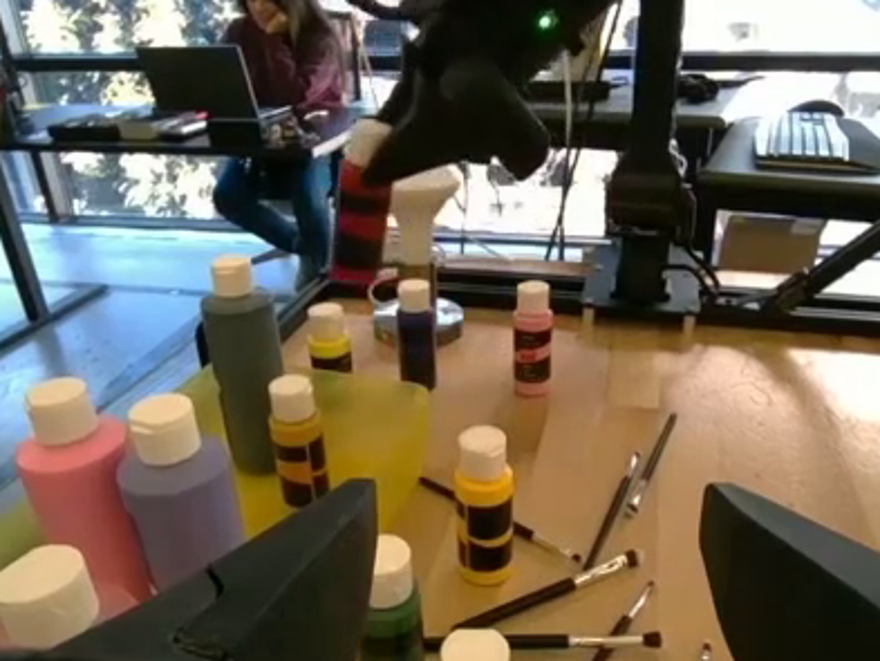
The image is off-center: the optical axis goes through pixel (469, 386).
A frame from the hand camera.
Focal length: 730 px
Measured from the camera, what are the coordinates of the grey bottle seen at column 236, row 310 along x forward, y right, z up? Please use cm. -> 49.0, -15.9, 5.1
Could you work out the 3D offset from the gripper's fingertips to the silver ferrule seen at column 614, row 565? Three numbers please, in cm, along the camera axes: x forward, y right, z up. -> 34.8, 8.1, -9.5
